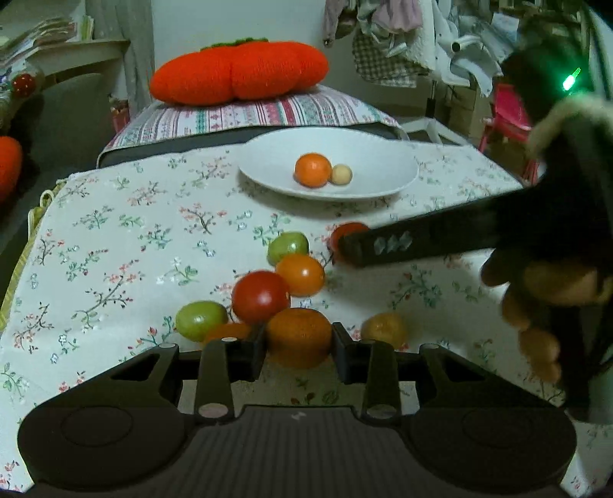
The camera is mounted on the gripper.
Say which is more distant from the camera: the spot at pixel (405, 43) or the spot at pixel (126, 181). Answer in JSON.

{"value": "spot at pixel (405, 43)"}

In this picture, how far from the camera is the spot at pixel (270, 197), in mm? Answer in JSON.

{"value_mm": 305}

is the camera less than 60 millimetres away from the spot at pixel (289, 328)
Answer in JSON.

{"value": false}

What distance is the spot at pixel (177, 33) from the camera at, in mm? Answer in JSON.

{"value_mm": 1235}

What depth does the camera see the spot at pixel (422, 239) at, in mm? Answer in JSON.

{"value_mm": 120}

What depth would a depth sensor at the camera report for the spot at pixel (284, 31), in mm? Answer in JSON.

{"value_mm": 1350}

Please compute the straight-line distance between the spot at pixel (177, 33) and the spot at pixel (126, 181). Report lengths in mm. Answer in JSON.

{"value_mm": 1685}

